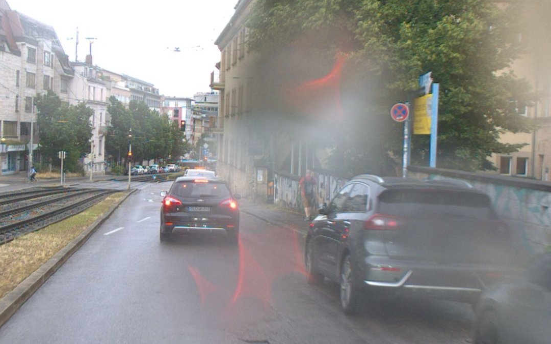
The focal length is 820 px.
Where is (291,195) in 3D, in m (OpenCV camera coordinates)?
(0.70, 1.03, 37.72)

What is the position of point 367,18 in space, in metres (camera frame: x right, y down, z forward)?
(2.64, -4.24, 24.10)

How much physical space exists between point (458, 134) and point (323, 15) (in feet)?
20.1

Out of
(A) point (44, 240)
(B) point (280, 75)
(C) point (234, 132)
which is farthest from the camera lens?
(C) point (234, 132)

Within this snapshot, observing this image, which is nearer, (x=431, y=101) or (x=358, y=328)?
(x=358, y=328)

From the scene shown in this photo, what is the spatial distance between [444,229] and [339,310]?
1.51 meters

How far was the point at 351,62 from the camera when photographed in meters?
23.1

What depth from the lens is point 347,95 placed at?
26.5m

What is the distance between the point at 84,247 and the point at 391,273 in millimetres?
9129

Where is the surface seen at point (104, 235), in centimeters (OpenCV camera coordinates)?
(-409, 145, 1947)

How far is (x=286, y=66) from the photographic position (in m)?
24.5

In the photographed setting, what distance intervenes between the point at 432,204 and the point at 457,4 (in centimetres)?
1826

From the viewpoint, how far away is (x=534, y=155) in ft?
167

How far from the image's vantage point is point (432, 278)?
8.92m

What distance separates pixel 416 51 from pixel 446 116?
204 cm

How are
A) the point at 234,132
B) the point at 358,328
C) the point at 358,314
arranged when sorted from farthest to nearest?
the point at 234,132, the point at 358,314, the point at 358,328

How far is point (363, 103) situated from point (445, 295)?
16.1 m

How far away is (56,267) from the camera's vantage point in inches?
477

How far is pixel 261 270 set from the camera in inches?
527

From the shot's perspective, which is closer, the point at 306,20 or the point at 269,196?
the point at 306,20

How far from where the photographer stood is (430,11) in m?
26.6

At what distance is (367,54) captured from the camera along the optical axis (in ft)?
75.6

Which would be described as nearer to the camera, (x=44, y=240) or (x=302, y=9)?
(x=44, y=240)
